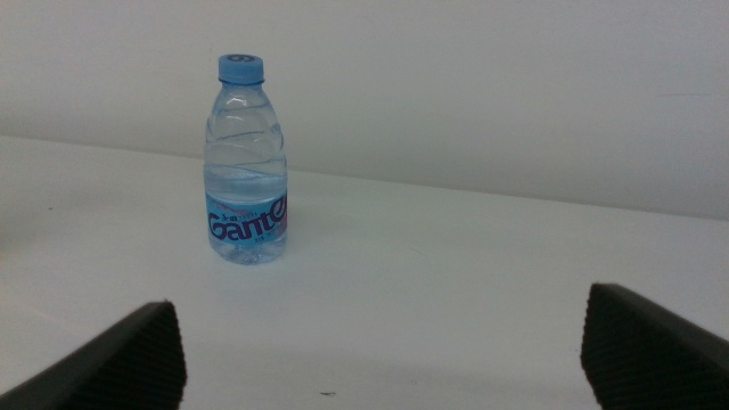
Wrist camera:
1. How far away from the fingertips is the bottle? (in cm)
28.9 cm
